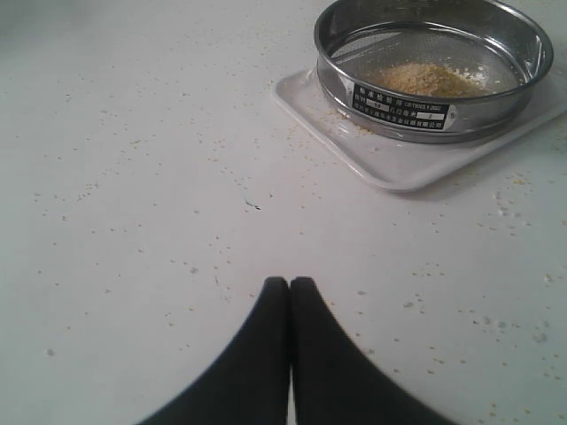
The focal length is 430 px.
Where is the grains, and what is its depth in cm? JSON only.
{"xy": [427, 79], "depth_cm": 37.6}
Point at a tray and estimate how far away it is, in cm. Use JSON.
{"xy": [399, 163], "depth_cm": 34.4}
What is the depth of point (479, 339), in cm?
23.6
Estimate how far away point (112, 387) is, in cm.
22.2
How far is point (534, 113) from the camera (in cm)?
37.5
